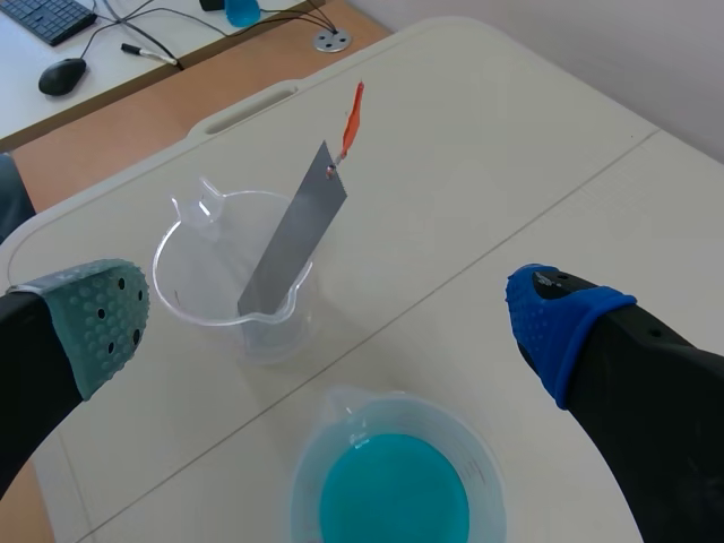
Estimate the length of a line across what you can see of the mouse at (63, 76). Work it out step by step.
True size ≈ 5.6 cm
Edge pixels: (52, 65), (74, 87)
Size in the image = √((74 − 52)² + (87 − 65)²) = 31 px
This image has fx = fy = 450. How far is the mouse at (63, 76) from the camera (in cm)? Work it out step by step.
Depth = focal length × true size / size in the image = 450 × 5.6 / 31 = 81.3 cm
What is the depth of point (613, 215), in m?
0.347
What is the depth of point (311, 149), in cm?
40.4
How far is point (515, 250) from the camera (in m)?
0.338
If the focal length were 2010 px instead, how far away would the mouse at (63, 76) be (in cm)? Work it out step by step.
Depth = focal length × true size / size in the image = 2010 × 5.6 / 31 = 363.1 cm
